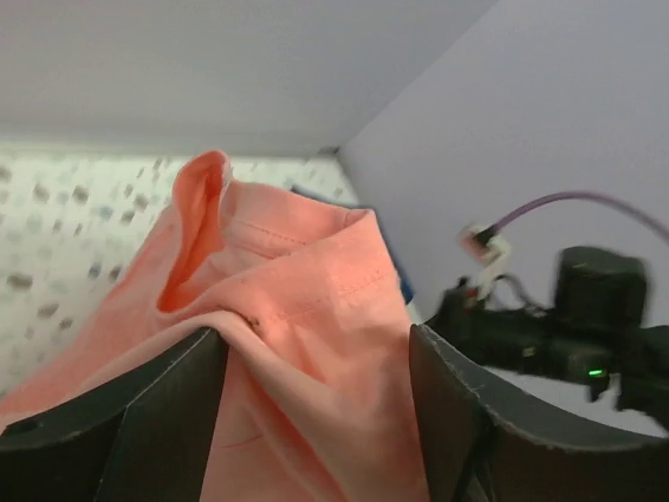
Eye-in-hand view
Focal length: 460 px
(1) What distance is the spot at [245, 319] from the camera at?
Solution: 5.7 inches
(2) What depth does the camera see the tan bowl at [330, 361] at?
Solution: not in the image
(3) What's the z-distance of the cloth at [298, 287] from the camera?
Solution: 5.8 inches
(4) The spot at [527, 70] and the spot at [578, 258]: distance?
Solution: 20.0 inches
